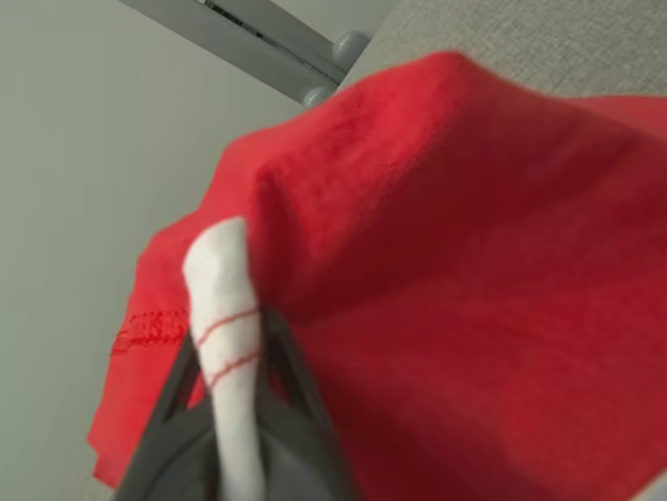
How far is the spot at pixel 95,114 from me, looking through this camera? Roughly 55.3 centimeters
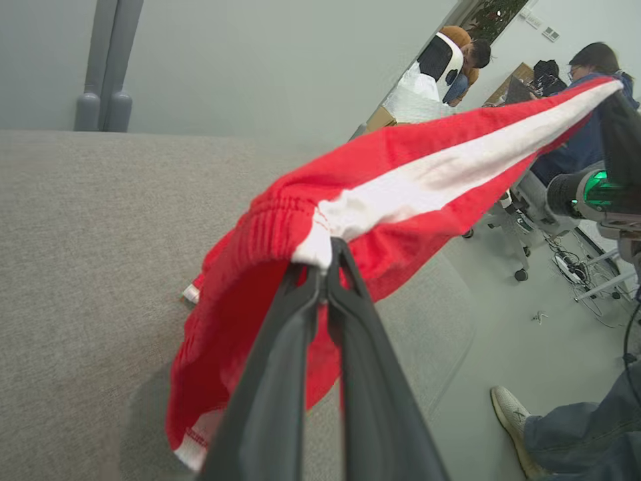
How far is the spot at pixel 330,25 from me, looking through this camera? Roughly 75.1 centimeters
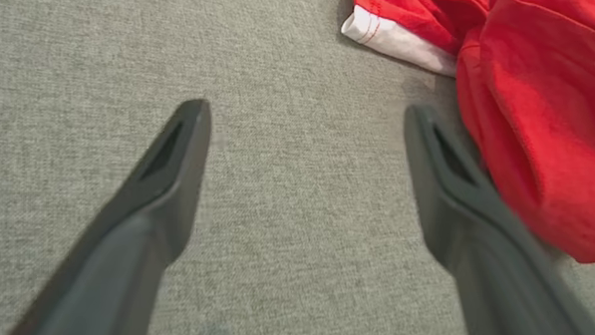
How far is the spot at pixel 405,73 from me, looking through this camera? Roughly 28.8 centimeters
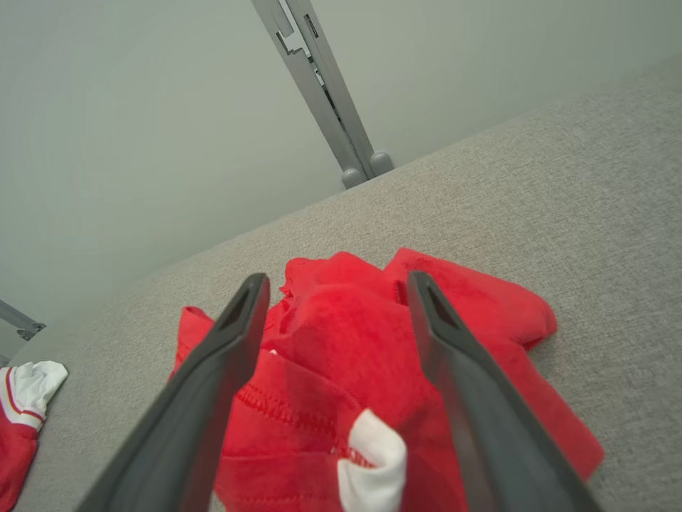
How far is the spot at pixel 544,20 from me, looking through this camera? Roughly 49.4 centimeters
